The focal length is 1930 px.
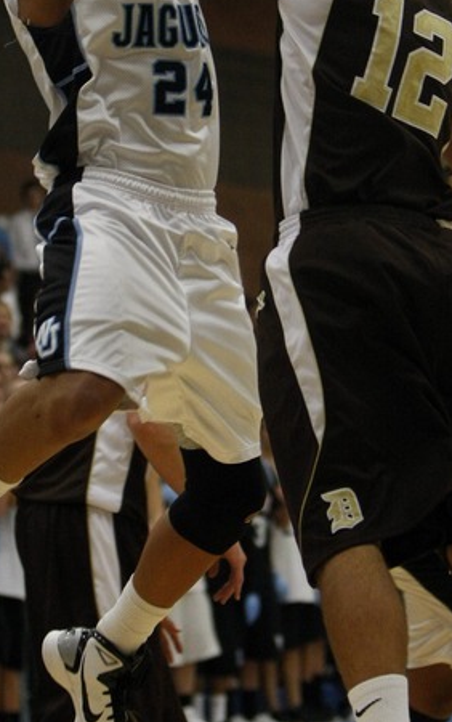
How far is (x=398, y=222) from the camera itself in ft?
13.7

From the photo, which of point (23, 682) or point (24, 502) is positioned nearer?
point (24, 502)

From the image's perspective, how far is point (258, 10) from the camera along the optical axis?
20.6 metres

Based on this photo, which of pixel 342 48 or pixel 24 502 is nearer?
pixel 342 48

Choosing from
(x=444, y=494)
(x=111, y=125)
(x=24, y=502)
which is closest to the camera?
(x=444, y=494)

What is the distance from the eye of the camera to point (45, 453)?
4.53 metres

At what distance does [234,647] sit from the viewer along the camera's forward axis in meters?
11.0

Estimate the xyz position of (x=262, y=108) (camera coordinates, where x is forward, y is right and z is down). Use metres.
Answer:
(20.58, 0.39, -2.71)

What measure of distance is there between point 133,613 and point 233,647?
20.3 feet

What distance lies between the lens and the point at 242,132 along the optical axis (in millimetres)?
20279

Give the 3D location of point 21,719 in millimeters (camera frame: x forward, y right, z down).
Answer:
(10476, -1101, 1928)

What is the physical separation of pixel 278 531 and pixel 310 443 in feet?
24.4

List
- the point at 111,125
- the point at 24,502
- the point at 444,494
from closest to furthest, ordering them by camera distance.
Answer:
the point at 444,494 < the point at 111,125 < the point at 24,502

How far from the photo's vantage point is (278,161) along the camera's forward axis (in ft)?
14.2

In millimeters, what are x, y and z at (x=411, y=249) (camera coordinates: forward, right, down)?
(4108, 395, -238)

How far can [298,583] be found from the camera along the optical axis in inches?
453

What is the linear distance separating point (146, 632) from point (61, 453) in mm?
1137

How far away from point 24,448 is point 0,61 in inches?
553

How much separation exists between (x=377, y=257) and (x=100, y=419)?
2.60 feet

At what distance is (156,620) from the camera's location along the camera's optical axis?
4.88 m

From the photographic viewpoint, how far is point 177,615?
34.4ft

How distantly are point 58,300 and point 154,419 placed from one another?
1.57ft

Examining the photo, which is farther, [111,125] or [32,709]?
[32,709]
